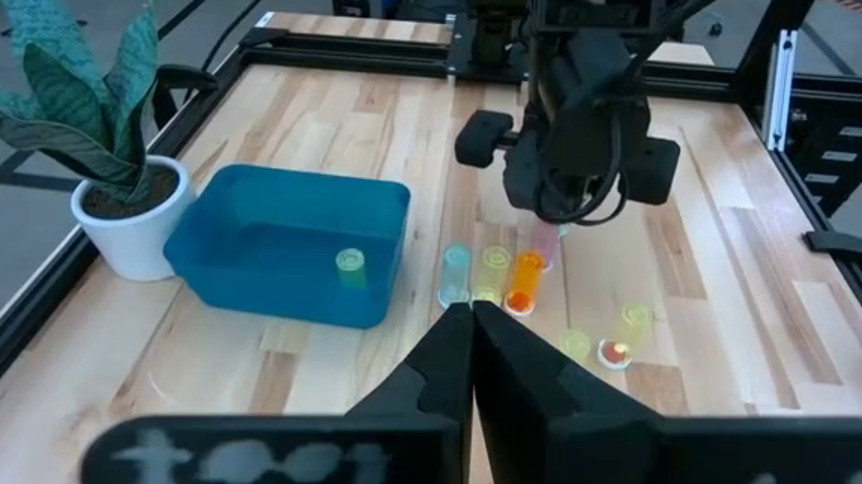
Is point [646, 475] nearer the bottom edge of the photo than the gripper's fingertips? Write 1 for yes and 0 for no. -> 1
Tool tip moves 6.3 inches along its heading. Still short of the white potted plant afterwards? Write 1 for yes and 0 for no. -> 1
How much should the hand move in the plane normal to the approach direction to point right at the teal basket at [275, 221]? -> 6.7 inches to the left, then 3.8 inches down
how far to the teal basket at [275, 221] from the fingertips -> 16.5 inches
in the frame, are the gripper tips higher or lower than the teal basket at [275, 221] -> lower
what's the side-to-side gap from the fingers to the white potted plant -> 10.3 inches to the left
